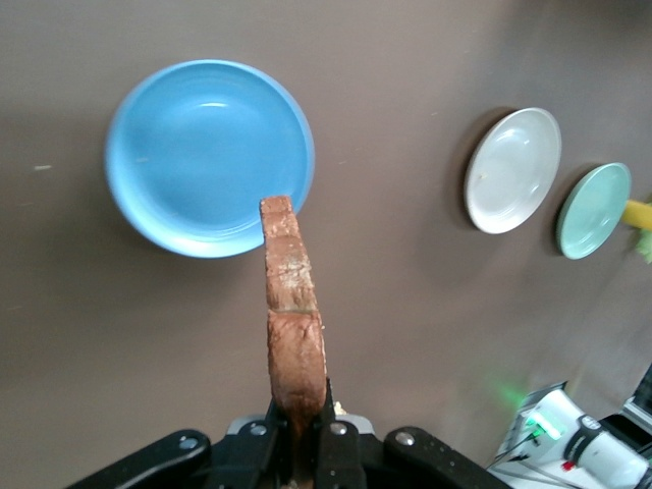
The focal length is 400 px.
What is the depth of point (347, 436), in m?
0.114
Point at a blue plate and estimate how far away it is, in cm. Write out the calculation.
Pixel: (209, 138)
Edges: (106, 158), (313, 158)
Apparent size = 313 - 106 = 207 px
Actual size ~ 20.2 cm
Depth = focal length * actual size / apparent size = 400 * 20.2 / 207 = 39.0 cm
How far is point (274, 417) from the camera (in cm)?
12.7
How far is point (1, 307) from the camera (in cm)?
37.6
